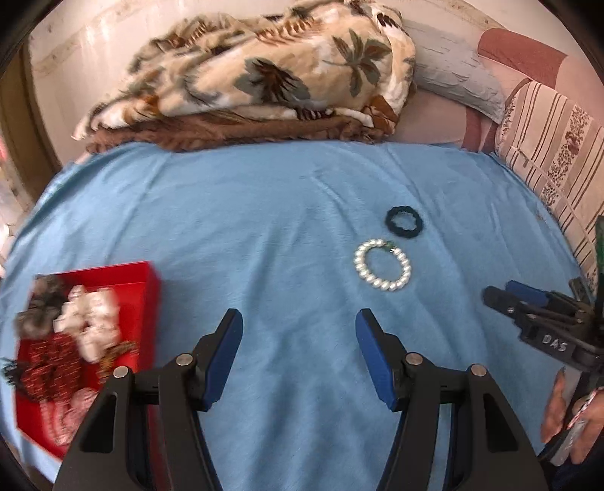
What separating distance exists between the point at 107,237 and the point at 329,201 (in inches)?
13.75

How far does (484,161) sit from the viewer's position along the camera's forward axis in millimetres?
467

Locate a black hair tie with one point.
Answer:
(404,222)

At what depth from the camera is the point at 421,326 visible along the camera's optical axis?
207 millimetres

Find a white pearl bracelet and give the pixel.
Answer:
(382, 270)

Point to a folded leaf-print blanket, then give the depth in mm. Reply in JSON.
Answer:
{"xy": [264, 79], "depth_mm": 337}

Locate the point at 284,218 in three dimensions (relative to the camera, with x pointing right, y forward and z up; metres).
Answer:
(-0.020, 0.297, 0.044)

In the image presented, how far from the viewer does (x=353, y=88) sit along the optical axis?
1.255 ft

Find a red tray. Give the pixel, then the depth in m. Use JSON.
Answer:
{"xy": [149, 281], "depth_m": 0.199}

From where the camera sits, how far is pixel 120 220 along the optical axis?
0.961 ft

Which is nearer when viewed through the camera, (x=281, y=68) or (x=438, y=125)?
(x=281, y=68)

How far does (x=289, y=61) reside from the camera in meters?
0.323

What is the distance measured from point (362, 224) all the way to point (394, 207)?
0.061 meters

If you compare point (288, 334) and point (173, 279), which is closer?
point (288, 334)

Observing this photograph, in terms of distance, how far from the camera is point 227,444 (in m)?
0.134

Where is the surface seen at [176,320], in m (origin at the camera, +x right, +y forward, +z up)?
(-0.126, 0.206, -0.068)

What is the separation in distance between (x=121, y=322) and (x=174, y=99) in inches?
16.48

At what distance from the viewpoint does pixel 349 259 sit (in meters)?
0.260

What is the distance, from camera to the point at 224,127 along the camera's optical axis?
0.416 meters

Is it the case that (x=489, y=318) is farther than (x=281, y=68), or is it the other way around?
(x=281, y=68)

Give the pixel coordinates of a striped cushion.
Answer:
(555, 159)
